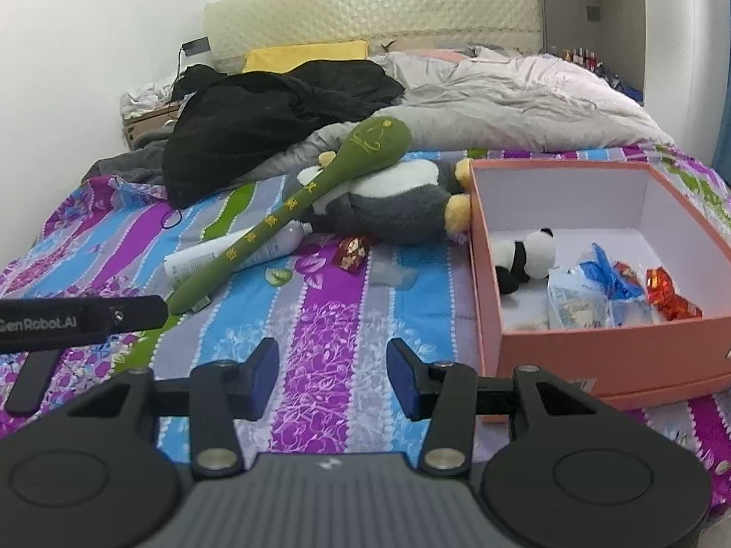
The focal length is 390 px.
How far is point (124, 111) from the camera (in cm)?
179.2
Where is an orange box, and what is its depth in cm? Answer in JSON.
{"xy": [604, 354], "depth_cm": 24.3}
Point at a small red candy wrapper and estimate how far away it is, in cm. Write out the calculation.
Location: (351, 252)
Endpoints: (344, 270), (358, 237)
Size in pixels = √((358 - 344)² + (270 - 237)²) = 36 px
Actual size ≈ 5.2 cm
Distance = focal length · actual size / size in pixels = 390 · 5.2 / 36 = 56.3 cm
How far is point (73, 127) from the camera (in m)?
1.443
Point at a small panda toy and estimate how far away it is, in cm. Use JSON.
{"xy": [525, 258], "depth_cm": 43.4}
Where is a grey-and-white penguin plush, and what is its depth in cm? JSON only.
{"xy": [394, 204], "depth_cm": 51.4}
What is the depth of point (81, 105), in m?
1.485
